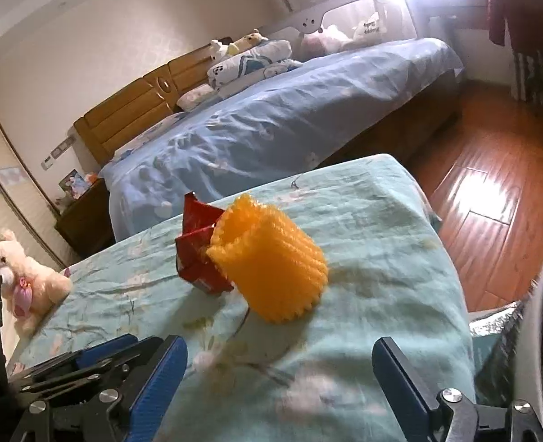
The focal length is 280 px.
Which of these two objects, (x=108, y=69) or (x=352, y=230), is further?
(x=108, y=69)

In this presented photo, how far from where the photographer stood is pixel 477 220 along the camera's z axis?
0.77 metres

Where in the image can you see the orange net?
(272, 265)

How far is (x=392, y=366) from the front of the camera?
0.282 feet

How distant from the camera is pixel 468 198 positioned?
863 millimetres

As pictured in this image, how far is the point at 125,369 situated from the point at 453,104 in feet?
5.83

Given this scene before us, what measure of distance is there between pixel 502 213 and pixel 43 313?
136.5 cm

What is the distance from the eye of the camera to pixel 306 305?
177 millimetres

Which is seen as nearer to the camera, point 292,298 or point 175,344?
point 175,344

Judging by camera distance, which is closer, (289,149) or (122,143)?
(289,149)

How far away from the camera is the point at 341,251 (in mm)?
214

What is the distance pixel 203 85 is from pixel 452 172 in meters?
2.28

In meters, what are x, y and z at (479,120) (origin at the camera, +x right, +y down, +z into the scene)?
(1.252, -0.682, 1.272)

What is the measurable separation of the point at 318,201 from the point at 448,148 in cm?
125.9

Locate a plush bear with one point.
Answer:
(26, 279)

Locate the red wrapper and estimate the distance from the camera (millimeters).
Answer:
(198, 243), 212 millimeters

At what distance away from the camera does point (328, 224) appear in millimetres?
247

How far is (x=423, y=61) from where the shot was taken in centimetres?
96.6

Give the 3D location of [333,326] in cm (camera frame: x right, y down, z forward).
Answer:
(4.0, 6.7, 16.5)

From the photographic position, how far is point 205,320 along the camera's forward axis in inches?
8.67
